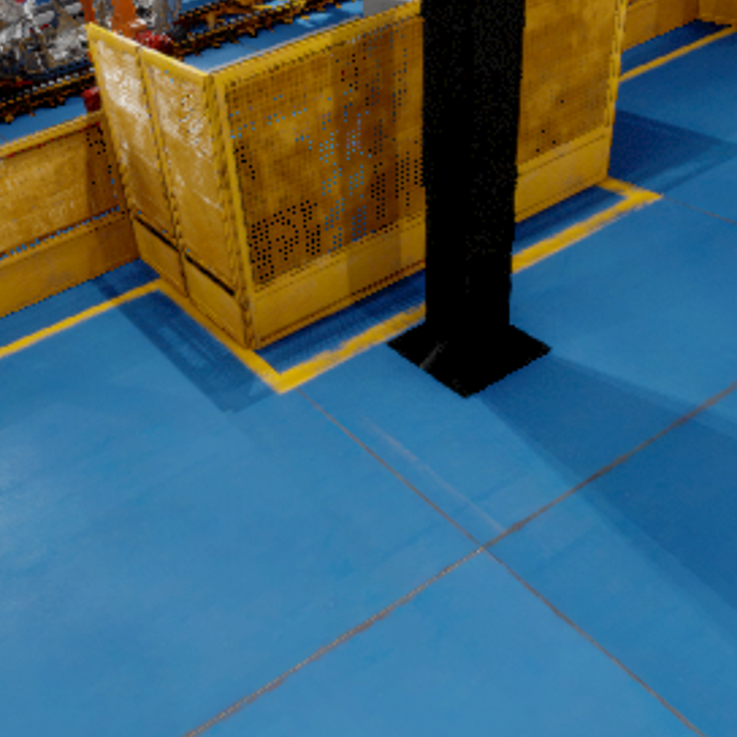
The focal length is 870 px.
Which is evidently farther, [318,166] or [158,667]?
[318,166]

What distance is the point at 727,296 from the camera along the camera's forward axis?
23.4ft

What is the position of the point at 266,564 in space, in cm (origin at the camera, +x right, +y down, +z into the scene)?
(-65, 117, 523)

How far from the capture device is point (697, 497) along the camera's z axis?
18.4 feet

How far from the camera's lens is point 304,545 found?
5.34m

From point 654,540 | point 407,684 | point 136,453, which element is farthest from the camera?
point 136,453

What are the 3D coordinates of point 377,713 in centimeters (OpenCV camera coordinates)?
(0, 171, 452)

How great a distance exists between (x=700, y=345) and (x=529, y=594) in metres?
2.58

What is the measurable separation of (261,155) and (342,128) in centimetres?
71

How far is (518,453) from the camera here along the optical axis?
591 centimetres

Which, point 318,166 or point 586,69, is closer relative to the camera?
point 318,166

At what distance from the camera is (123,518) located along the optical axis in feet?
18.1

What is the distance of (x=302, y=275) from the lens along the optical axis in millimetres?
6790

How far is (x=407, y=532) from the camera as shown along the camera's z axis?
5414 mm

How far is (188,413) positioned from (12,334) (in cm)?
209

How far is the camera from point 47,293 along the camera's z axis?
7604mm

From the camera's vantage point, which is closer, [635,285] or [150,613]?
[150,613]

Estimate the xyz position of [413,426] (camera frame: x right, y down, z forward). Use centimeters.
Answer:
(24, 39, 613)

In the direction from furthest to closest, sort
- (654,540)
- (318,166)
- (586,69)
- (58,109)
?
(58,109)
(586,69)
(318,166)
(654,540)

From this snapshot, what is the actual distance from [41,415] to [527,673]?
12.5 feet

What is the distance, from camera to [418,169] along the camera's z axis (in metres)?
7.10

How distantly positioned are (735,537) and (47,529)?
13.3 feet

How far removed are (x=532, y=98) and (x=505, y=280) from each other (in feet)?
6.92
